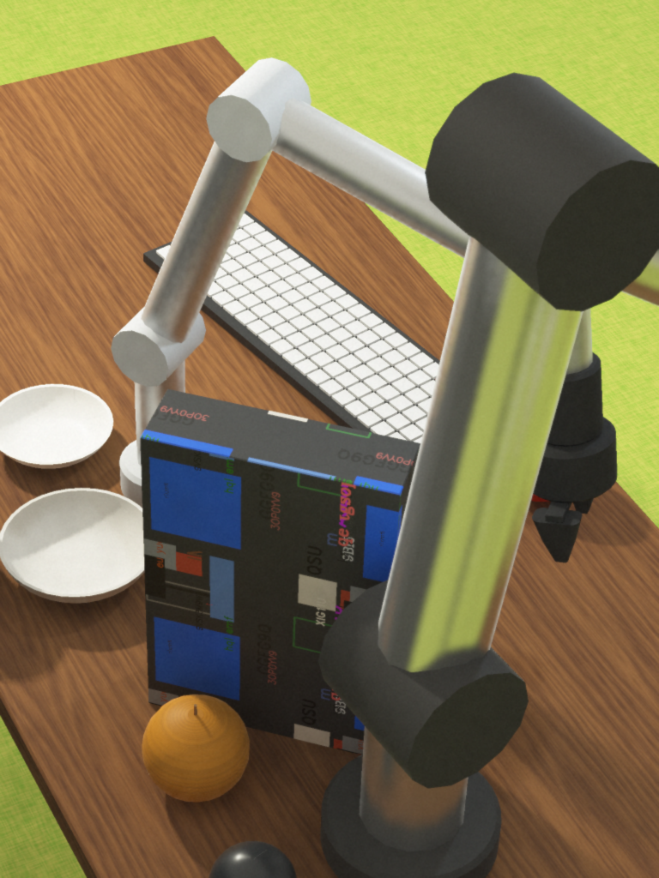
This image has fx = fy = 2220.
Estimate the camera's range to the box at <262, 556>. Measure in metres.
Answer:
Roughly 1.65 m from the viewpoint.
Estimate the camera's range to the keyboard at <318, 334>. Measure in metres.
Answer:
Roughly 2.14 m from the viewpoint.
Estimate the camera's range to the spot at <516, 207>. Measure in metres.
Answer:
Roughly 1.30 m from the viewpoint.
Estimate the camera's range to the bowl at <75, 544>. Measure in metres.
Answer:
Roughly 1.93 m from the viewpoint.
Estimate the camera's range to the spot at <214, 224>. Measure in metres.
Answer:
Roughly 1.75 m from the viewpoint.
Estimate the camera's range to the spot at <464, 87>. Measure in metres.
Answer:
Roughly 4.10 m from the viewpoint.
